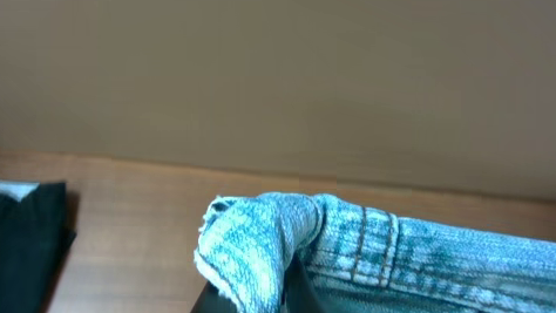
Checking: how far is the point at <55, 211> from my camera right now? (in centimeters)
59.1 cm
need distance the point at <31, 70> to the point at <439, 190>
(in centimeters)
73.8 cm
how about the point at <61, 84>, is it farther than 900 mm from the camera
No
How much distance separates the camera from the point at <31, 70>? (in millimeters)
537 mm
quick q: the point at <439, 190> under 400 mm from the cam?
No
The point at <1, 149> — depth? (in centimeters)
68.8 cm
